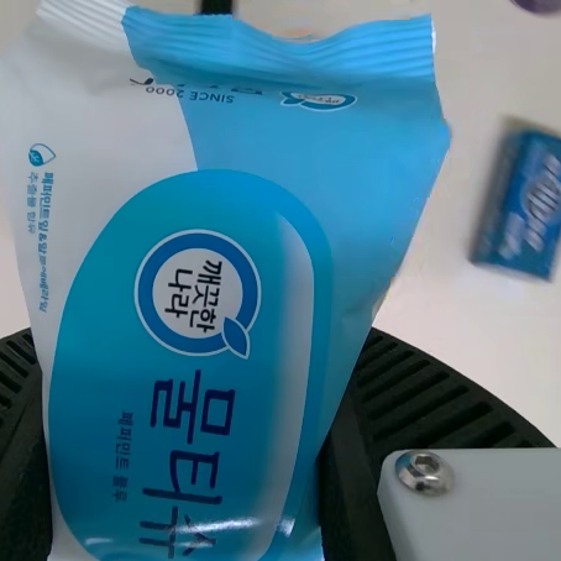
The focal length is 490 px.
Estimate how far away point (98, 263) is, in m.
0.075
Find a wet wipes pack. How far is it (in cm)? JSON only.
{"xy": [197, 372], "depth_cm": 7.6}
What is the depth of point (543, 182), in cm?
25.5
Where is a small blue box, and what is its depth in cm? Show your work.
Location: (531, 203)
Edges: (509, 270), (548, 132)
Size in the image = sqrt((548 - 509)^2 + (270 - 132)^2) = 143 px
Real size: about 7.5 cm
Distance = focal length * real size / size in the image = 490 * 7.5 / 143 = 25.7 cm
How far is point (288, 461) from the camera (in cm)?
7.9
